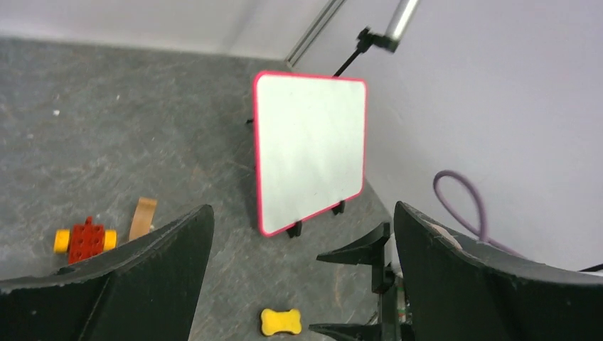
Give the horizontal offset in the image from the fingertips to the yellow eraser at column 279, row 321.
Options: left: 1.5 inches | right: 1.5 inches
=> left: 1.5 inches
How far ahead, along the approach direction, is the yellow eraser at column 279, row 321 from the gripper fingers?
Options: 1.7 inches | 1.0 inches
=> 1.7 inches
